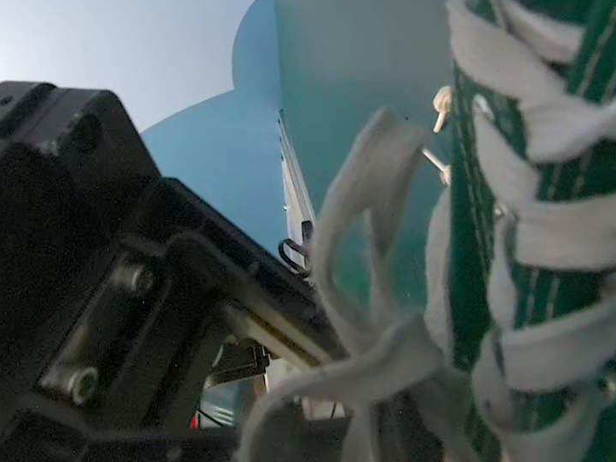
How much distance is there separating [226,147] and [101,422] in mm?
730

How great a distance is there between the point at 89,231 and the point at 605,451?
0.340ft

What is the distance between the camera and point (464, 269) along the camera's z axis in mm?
103

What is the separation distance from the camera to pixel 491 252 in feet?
0.30

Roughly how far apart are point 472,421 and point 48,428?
73 millimetres

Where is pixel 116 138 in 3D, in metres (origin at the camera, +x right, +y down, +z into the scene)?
(-0.042, -0.020, 0.130)

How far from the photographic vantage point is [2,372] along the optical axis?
0.12 meters

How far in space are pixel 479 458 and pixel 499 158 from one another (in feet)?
0.14

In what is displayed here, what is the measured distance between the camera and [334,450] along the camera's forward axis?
99 mm

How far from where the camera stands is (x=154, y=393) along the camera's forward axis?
13.3 cm

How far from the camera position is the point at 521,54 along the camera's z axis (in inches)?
2.83

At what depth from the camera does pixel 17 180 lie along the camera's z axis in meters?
0.12

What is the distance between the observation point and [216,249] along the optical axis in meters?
0.13

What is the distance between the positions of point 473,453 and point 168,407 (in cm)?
6.7

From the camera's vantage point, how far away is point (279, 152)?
849mm

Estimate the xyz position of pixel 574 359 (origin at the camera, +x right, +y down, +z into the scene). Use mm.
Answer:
(34, 14, 78)

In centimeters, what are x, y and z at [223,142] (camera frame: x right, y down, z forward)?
(-11.8, -12.5, 82.4)
